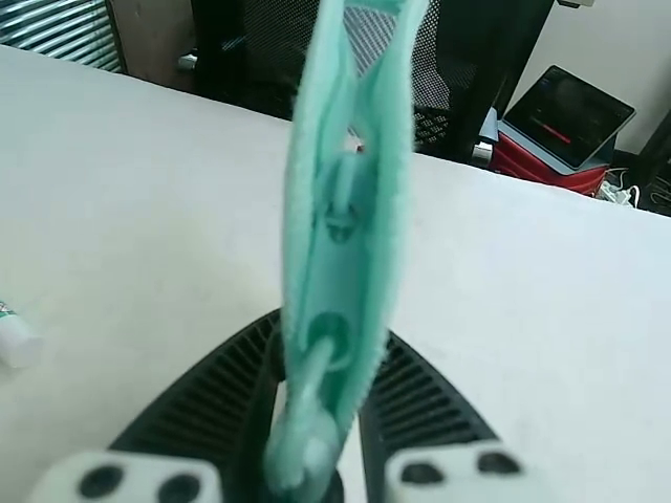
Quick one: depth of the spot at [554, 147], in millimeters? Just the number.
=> 1323
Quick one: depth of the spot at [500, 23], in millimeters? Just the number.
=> 600
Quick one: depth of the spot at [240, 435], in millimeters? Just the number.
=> 89
